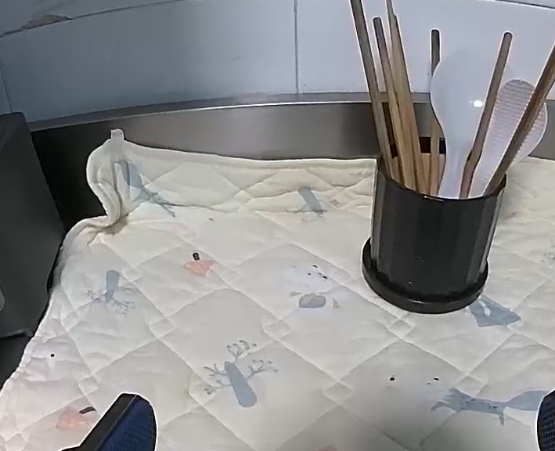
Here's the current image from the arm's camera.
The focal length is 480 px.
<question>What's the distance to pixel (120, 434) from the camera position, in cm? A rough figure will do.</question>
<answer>9</answer>
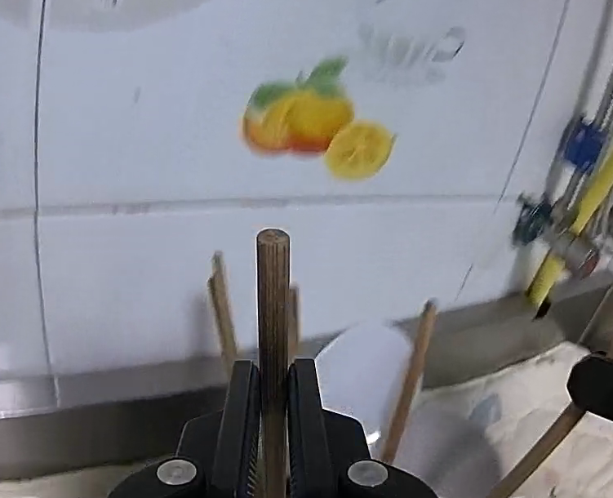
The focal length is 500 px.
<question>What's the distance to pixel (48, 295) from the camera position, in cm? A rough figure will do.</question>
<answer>24</answer>
